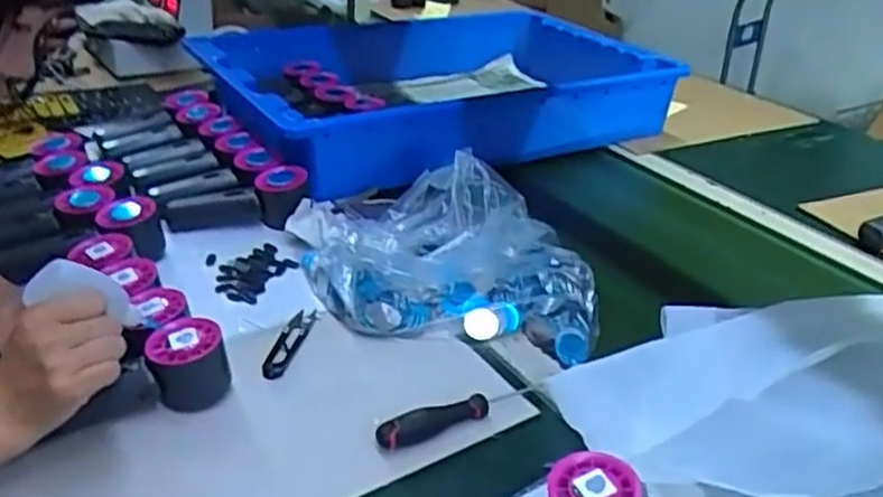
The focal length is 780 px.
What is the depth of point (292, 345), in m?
0.69
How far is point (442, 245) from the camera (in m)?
0.72
